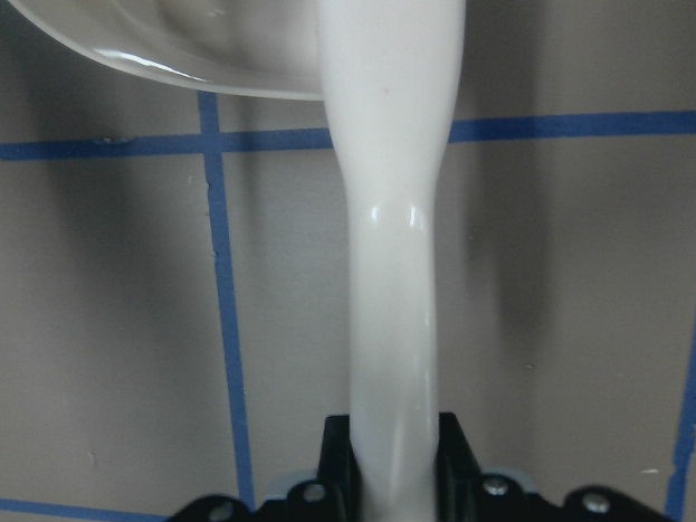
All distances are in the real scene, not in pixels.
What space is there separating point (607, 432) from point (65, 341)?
30.6 cm

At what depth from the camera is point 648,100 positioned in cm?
22.1

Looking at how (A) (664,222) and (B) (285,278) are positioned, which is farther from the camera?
(B) (285,278)

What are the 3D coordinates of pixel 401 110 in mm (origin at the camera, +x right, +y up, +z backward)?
(14, 39, -134)

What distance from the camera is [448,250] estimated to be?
0.830 feet

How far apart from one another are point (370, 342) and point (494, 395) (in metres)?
0.16

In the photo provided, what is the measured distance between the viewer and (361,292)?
0.461 ft

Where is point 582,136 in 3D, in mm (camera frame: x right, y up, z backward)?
(104, 55, -229)

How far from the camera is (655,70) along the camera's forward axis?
0.22 meters

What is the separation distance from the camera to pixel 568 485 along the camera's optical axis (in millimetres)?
276

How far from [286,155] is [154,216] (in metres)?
0.08

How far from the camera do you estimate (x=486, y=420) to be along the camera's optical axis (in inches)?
10.78

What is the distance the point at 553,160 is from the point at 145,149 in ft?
0.65

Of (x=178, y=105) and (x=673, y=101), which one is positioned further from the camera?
(x=178, y=105)

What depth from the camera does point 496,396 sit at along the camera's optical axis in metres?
0.27

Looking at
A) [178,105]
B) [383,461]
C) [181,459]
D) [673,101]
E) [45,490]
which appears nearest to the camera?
[383,461]

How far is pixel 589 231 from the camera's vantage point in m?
0.24

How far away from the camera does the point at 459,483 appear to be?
121 mm

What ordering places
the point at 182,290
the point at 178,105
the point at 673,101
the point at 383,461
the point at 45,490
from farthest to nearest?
the point at 45,490, the point at 182,290, the point at 178,105, the point at 673,101, the point at 383,461

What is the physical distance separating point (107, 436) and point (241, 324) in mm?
123

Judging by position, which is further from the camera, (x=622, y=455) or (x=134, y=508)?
(x=134, y=508)

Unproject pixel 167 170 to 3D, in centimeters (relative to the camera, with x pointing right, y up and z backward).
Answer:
(-9.3, 4.7, -26.7)
